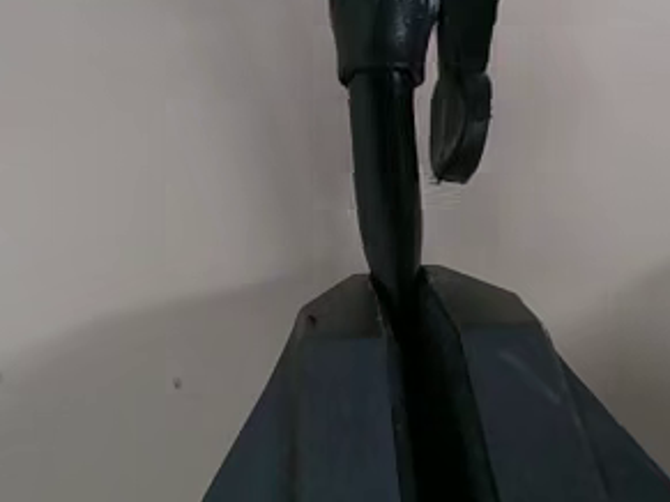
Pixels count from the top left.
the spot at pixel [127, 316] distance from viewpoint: 102 mm
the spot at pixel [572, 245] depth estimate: 108 mm
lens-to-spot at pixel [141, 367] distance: 100 mm
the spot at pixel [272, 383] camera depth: 75 mm
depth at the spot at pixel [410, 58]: 100 mm
